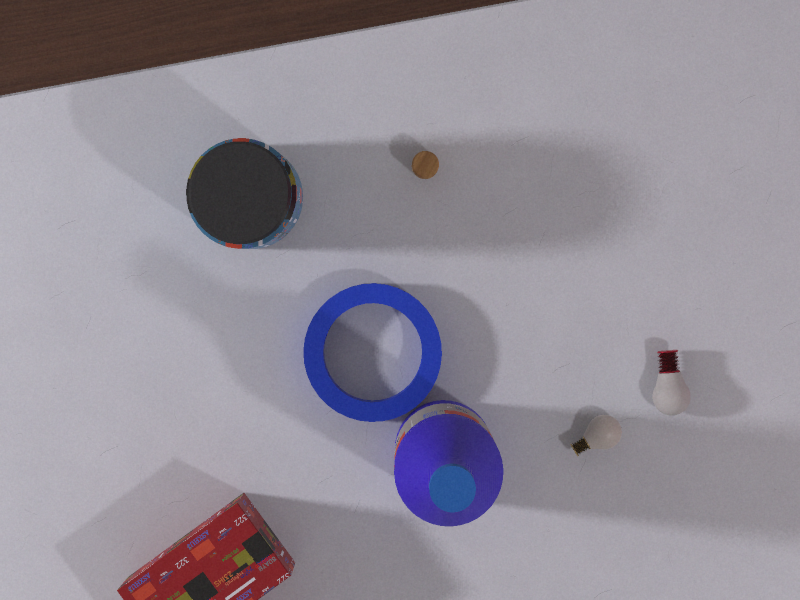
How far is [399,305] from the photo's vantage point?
1.738 m

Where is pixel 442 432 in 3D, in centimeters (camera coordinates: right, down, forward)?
(2.9, 9.1, 155.8)

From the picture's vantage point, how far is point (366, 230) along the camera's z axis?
1.761 meters

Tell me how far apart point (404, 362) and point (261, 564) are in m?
0.196

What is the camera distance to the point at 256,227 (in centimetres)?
162.6

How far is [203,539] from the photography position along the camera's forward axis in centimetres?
169.2

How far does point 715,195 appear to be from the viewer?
1760 mm

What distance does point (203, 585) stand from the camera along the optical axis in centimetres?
169.3

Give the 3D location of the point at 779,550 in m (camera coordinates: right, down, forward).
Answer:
(0.295, 0.195, 1.766)

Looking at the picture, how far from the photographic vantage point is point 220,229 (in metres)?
1.626

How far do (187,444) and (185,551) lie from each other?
10.4 centimetres

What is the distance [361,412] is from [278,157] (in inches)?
8.68

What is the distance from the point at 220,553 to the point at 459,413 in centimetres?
21.5

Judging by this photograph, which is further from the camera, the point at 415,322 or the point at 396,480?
the point at 415,322

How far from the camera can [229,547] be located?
5.552ft

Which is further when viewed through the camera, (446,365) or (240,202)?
(446,365)
